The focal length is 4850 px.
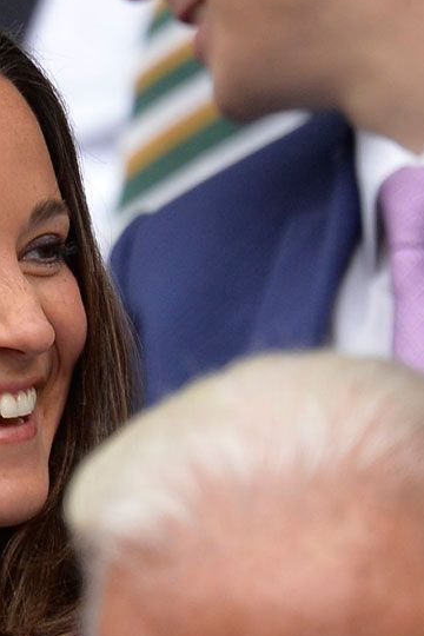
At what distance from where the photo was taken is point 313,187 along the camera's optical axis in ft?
26.8

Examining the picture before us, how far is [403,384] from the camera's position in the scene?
348 cm

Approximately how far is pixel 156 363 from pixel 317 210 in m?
0.46

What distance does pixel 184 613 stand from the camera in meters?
3.35

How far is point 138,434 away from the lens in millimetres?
3531

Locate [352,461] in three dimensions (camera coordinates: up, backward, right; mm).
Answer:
(-99, -3359, 98)

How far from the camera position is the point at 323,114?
8505 millimetres

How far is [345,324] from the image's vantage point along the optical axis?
7.74m

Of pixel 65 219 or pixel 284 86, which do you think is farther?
pixel 284 86

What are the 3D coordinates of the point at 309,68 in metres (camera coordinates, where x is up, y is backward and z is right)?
(0.41, -8.00, 0.16)

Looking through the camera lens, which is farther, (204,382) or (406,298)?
(406,298)

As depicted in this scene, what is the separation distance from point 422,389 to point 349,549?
0.71 feet

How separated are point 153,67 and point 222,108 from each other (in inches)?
72.4

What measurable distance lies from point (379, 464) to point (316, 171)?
490cm

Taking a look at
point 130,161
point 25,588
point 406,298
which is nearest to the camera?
point 25,588

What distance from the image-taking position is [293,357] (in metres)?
3.61

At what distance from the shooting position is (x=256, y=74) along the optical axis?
8055 mm

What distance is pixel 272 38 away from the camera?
8001mm

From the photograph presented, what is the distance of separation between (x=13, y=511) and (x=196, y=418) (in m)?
2.49

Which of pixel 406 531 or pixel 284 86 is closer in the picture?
pixel 406 531

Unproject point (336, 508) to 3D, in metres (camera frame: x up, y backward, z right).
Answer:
(-0.13, -3.34, 0.09)

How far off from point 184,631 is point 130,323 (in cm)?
331

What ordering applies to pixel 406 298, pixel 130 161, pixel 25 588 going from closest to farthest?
pixel 25 588, pixel 406 298, pixel 130 161
